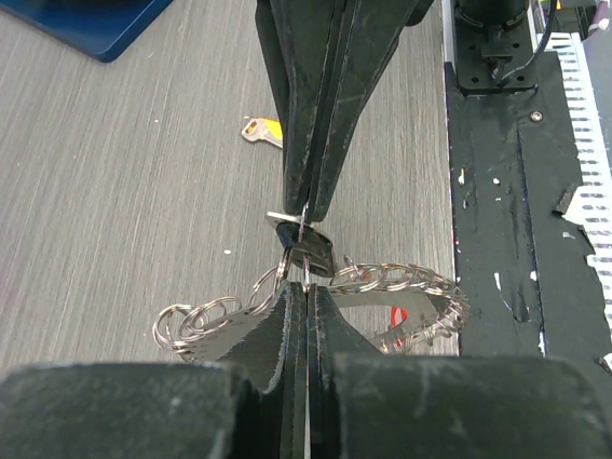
**Does the gap between the lens and the point at (x=590, y=323) exceed 10 cm?
a) Yes
b) No**
a

**Where along the depth axis is the point at (x=149, y=280), counting from the camera?
a) 24.2 cm
b) 36.9 cm
c) 15.9 cm
d) 10.4 cm**
b

**Pick the nearer of the point at (x=597, y=221) and the point at (x=111, y=227).
a) the point at (x=597, y=221)
b) the point at (x=111, y=227)**
a

**What's the camera's distance to the point at (x=479, y=160)?
a) 21.9 cm
b) 36.5 cm**
b

**What's the distance from my viewpoint to the point at (x=122, y=0)?
a) 108.8 cm
b) 51.9 cm**
b

**how far away is the point at (x=527, y=301) from the camera in this shot
a) 63.4 cm
b) 31.1 cm**
b

**Give an estimate of the distance between the point at (x=590, y=323) and the point at (x=479, y=160).
a) 7.6 cm
b) 15.5 cm
c) 3.7 cm
d) 31.5 cm**
b

